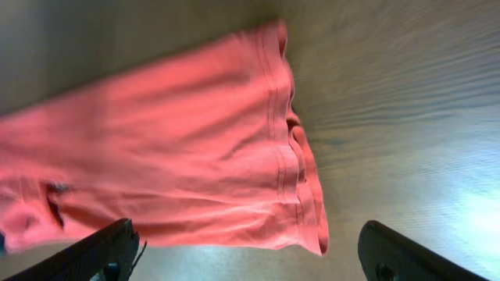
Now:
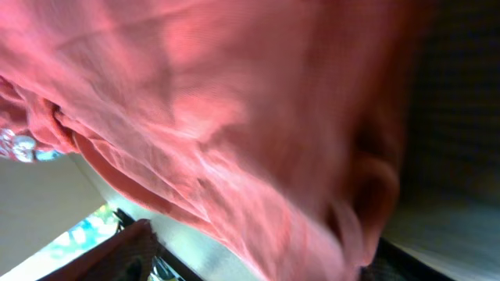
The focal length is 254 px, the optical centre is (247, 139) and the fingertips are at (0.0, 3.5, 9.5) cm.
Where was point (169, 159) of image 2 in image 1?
[197, 177]
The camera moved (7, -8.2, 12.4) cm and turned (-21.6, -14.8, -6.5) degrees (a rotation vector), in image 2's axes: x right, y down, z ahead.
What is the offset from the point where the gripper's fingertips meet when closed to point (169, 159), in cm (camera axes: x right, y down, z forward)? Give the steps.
Same point in image 1: (197, 177)
Lens distortion: small
With the camera's turn undone = (197, 177) rotated by (21.6, 14.8, 6.5) degrees = (265, 78)
Disparity in x = 265 − 169 = 96 px
Pixels from centre = 265 − 247 = 18 px
Depth = (focal length × move right − pixels from centre × move ahead) / disparity = (254 × 7 − 18 × 12.4) / 96 = (1778 − 223.2) / 96 = 1554.8 / 96 = 16.2 cm
Right of the camera = (x − centre x) × depth / focal length = (169 − 247) × 16.2 / 254 = -5.0 cm
Down from the camera = (y − centre y) × depth / focal length = (159 − 139) × 16.2 / 254 = 1.3 cm
From the fingertips = (right, down, depth) − fingertips = (-5.0, 1.3, 16.2) − (0.0, 3.5, 9.5) = (-5.0, -2.2, 6.7) cm
Would closing now pinch that exact spot? no
